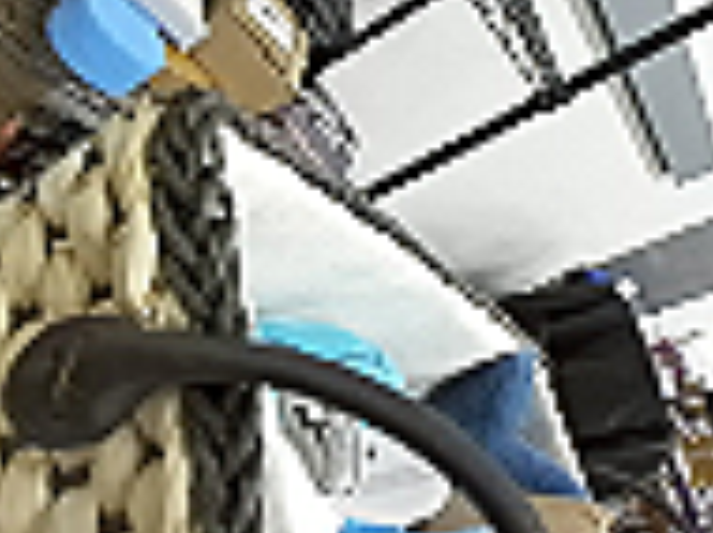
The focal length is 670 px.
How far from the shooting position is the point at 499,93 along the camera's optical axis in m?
1.42

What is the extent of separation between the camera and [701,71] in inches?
54.43

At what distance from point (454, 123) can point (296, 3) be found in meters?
0.54

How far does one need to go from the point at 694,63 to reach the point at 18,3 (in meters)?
1.20

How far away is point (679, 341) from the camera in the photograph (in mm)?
2546

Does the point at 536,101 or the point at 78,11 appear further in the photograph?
the point at 536,101

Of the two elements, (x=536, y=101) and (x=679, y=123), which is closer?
(x=536, y=101)

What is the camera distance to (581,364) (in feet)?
5.08

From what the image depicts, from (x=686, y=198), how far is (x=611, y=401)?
661 mm

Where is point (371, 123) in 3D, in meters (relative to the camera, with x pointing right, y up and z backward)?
(0.034, 0.306, -1.465)

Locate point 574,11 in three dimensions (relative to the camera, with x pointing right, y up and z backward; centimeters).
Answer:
(40.5, 47.3, -124.6)

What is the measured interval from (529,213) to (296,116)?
944 mm

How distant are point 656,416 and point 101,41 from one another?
1.29 m

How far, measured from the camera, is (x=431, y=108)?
143.8cm

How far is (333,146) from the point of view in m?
1.07

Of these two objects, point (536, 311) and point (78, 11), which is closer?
point (78, 11)

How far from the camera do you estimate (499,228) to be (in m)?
1.83

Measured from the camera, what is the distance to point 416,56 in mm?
1321

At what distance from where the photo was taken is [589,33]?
50.62 inches

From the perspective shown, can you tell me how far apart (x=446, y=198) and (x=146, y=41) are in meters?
1.01

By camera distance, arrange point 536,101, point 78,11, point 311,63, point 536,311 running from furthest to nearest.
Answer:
point 536,311, point 311,63, point 536,101, point 78,11

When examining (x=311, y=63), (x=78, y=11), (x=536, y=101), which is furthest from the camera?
(x=311, y=63)

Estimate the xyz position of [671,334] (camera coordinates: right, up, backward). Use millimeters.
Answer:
(1221, -262, -2525)
